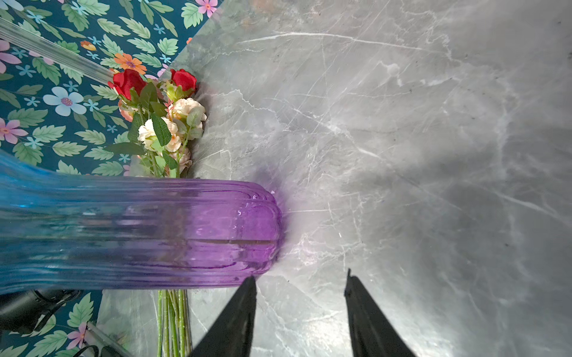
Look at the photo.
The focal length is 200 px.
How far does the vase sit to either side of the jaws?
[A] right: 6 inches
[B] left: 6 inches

[B] left: 6 inches

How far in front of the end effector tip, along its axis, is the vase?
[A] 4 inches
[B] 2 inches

[B] 2 inches

